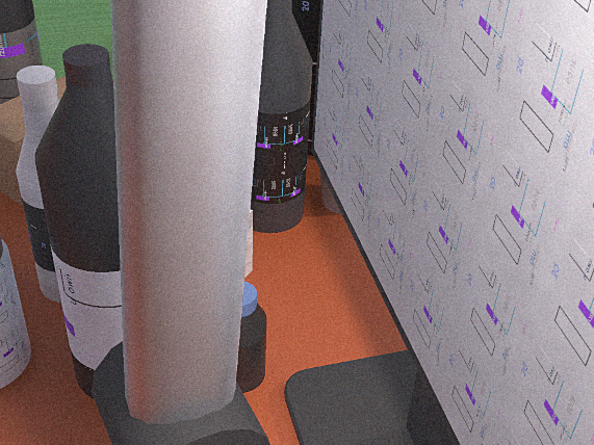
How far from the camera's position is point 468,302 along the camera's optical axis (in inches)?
21.46

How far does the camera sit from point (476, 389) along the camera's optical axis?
0.55 m

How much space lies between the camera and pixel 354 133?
0.73 meters

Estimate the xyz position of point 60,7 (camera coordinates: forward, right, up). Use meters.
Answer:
(1.308, -0.348, 0.317)

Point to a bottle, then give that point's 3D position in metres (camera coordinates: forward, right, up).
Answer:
(281, 106), at (0.834, -0.015, 0.110)

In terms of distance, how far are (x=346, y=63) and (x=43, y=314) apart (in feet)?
1.22

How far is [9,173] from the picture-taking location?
929mm

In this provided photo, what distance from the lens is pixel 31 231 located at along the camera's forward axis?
795mm

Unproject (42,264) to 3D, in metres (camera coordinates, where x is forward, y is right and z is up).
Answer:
(0.816, -0.235, -0.039)

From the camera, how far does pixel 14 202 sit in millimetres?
955

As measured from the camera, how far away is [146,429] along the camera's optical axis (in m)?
0.52

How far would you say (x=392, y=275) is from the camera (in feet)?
2.23
